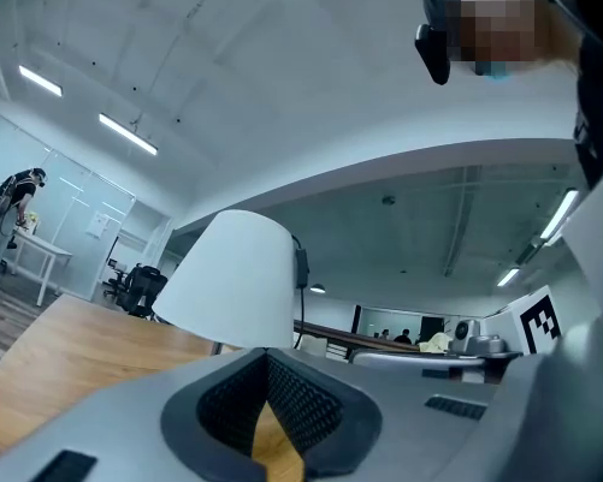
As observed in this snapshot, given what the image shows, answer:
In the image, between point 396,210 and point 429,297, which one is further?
point 429,297

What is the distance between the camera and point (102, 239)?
2233 millimetres

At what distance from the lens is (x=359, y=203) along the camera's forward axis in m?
3.05

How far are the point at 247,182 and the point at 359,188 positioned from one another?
1.68m

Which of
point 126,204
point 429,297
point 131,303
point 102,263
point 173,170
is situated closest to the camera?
point 131,303

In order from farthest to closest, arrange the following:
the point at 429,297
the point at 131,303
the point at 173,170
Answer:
the point at 429,297
the point at 173,170
the point at 131,303

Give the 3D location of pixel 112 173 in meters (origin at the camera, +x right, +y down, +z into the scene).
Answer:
(-3.771, -1.530, 2.452)

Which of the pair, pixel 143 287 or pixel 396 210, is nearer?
pixel 143 287

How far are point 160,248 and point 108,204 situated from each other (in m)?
1.48

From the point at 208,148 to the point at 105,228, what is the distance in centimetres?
261.4

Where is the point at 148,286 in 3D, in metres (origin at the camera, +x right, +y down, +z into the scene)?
(-2.182, 0.632, 1.999)

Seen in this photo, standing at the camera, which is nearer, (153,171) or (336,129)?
(336,129)

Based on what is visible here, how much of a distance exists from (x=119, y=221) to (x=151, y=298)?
6.722 feet

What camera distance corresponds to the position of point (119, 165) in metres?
2.56

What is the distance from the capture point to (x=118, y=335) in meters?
0.35

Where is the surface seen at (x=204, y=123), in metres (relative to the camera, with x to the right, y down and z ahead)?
(-1.608, -2.116, 2.618)

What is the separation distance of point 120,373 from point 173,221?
4.31m

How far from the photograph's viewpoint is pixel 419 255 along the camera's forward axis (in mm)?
3928

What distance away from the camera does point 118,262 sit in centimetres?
367.3

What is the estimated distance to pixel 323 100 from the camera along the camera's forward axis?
2.14 m

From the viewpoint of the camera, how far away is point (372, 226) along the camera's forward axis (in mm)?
3463

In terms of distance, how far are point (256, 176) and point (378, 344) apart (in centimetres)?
223.0

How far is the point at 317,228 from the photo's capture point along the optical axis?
3824 millimetres
